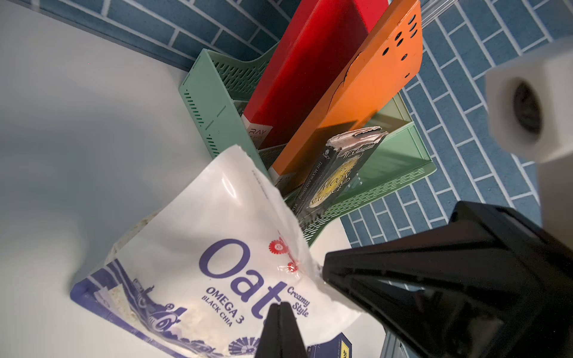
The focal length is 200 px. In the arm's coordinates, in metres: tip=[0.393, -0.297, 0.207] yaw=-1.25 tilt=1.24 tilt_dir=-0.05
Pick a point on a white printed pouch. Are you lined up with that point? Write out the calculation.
White printed pouch: at (218, 294)
Spot straight below the gripper: (206, 316)
Error right in the picture ≈ -0.005 m (measured parallel to the ground, though from here the point appears right of the landing spot)
Error up in the picture ≈ 0.010 m
Picture right, in the arm's axes = (cos(yaw), sin(yaw)) = (cos(-1.25), sin(-1.25)) = (0.315, -0.949)
Picture up, in the arm's axes = (-sin(yaw), cos(yaw)) = (0.949, 0.315)
Move = error right * picture right + error up * picture up = -0.005 * (0.315, -0.949) + 0.010 * (0.949, 0.315) = (0.008, 0.008) m
New position = tip + move = (0.393, -0.297) + (0.008, 0.008) = (0.401, -0.289) m
Length of the move = sqrt(0.008^2 + 0.008^2) = 0.011 m
Lined up (within 0.02 m)? 0.011 < 0.02, so yes
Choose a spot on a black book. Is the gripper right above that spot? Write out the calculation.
Black book: at (349, 148)
Spot straight below the gripper: (206, 316)
Error right in the picture ≈ 0.104 m
Error up in the picture ≈ 0.166 m
Picture right, in the arm's axes = (cos(yaw), sin(yaw)) = (cos(-1.25), sin(-1.25)) = (0.315, -0.949)
Picture up, in the arm's axes = (-sin(yaw), cos(yaw)) = (0.949, 0.315)
Move = error right * picture right + error up * picture up = 0.104 * (0.315, -0.949) + 0.166 * (0.949, 0.315) = (0.190, -0.046) m
New position = tip + move = (0.393, -0.297) + (0.190, -0.046) = (0.583, -0.343) m
Length of the move = sqrt(0.190^2 + (-0.046)^2) = 0.195 m
Lined up (within 0.02 m)? 0.195 >= 0.02, so no
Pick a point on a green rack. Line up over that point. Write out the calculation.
Green rack: at (398, 162)
Spot straight below the gripper: (206, 316)
Error right in the picture ≈ 0.322 m
Error up in the picture ≈ 0.277 m
Picture right, in the arm's axes = (cos(yaw), sin(yaw)) = (cos(-1.25), sin(-1.25)) = (0.315, -0.949)
Picture up, in the arm's axes = (-sin(yaw), cos(yaw)) = (0.949, 0.315)
Move = error right * picture right + error up * picture up = 0.322 * (0.315, -0.949) + 0.277 * (0.949, 0.315) = (0.364, -0.218) m
New position = tip + move = (0.393, -0.297) + (0.364, -0.218) = (0.757, -0.515) m
Length of the move = sqrt(0.364^2 + (-0.218)^2) = 0.424 m
Lined up already (within 0.02 m)? 0.424 >= 0.02, so no
